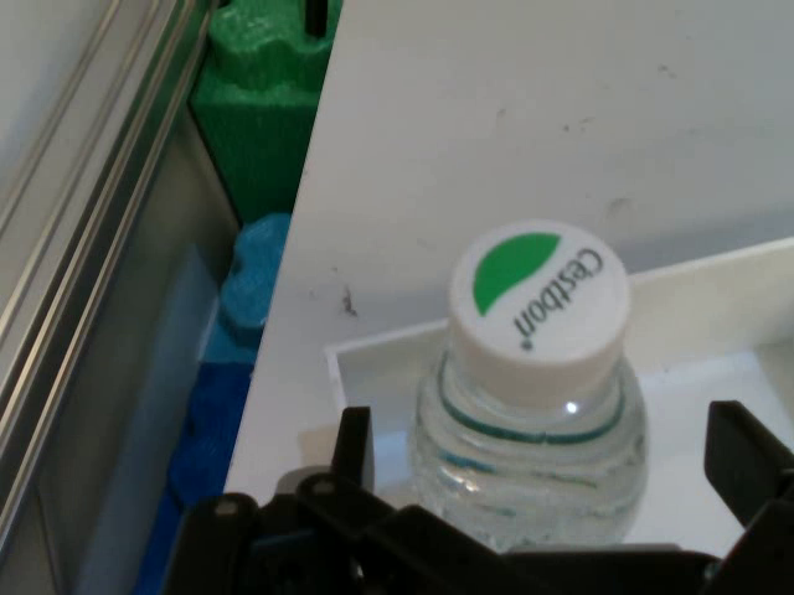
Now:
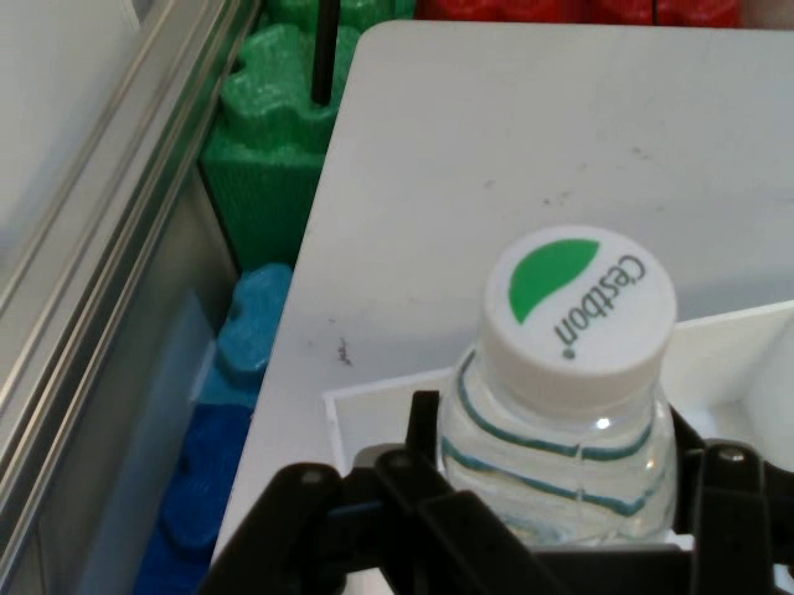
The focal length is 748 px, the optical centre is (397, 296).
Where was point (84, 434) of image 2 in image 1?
[86, 397]
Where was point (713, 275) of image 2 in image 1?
[754, 204]
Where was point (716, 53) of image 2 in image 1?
out of view
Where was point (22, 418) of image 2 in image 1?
[7, 384]
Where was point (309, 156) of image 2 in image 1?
[305, 95]
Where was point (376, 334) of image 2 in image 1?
[383, 282]
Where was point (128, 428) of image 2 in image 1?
[133, 389]
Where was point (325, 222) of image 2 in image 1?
[324, 162]
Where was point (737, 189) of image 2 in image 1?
[777, 108]
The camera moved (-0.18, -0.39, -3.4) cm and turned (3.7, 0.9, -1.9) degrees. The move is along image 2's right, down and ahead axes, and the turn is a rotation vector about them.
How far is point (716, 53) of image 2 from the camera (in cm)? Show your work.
In image 1: out of view, so can't triangulate
Depth by eye ≈ 52.0 cm
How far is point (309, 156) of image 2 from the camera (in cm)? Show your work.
In image 1: (305, 95)
Lens distortion: small
Without the rotation = (305, 95) rotated by (-3.7, -0.9, 1.9) degrees = (300, 143)
Disparity in y = 143 - 156 = -13 px
Pixels from centre = 143 - 296 = -153 px
Depth = (focal length × move down - pixels from centre × move ahead) / disparity = (748 × (-0.39) - (-153) × (-3.4)) / (-13) = (-291.72 - 520.2) / (-13) = -811.92 / (-13) = 62.5 cm
